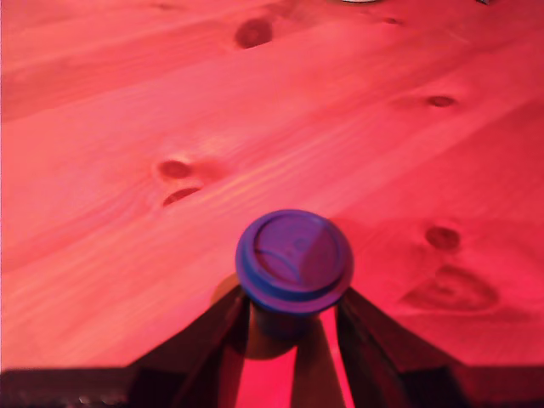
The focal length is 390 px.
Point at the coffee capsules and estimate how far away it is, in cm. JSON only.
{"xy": [295, 263], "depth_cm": 10.2}
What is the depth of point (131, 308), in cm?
14.3
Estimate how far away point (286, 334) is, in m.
0.130
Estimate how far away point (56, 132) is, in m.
0.200
